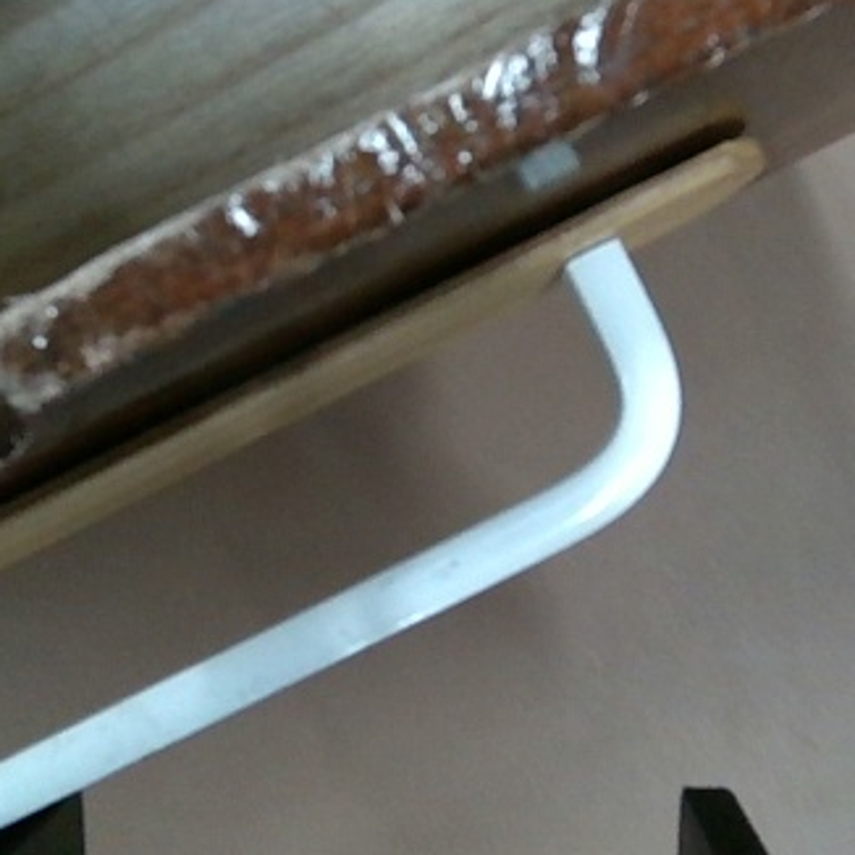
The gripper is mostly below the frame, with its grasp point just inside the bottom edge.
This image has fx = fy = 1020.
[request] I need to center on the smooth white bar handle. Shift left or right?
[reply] right
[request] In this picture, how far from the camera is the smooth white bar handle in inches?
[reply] 4.8
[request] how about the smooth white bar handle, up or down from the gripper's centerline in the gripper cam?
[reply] up
